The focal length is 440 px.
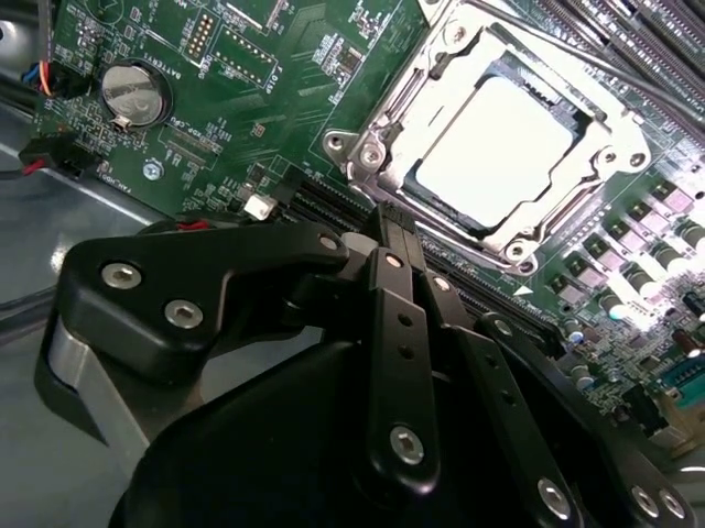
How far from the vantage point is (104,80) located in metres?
0.143

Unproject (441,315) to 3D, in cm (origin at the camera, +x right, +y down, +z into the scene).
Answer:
(2.3, 1.4, 11.3)

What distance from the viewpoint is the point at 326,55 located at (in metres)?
0.142

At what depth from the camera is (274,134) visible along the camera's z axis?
0.156 m

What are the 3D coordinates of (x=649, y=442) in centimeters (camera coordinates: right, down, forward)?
(14.6, 8.9, 21.0)

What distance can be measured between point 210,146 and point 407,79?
2.90 inches

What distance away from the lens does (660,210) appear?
0.166 m

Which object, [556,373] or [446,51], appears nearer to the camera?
[556,373]

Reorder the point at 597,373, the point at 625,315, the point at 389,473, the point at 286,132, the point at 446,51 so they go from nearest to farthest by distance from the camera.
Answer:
the point at 389,473 < the point at 446,51 < the point at 286,132 < the point at 625,315 < the point at 597,373

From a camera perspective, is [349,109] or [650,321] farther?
[650,321]

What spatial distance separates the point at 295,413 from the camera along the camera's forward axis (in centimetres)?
7.1

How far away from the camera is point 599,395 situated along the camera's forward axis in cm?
22.2

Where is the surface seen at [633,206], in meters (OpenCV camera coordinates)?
(0.109, -0.021, 0.167)

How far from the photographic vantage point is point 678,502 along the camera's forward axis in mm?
85

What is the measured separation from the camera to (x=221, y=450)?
6.0 cm

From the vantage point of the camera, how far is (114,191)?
16.8 centimetres

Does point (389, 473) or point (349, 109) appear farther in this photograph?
point (349, 109)

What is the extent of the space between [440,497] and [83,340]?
2.48 inches

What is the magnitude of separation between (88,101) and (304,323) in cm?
11.6

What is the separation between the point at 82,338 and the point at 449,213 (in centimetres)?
12.8

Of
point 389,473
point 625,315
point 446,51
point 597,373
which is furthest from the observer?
point 597,373

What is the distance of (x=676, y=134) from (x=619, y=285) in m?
0.064

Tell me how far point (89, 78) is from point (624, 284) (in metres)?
0.221
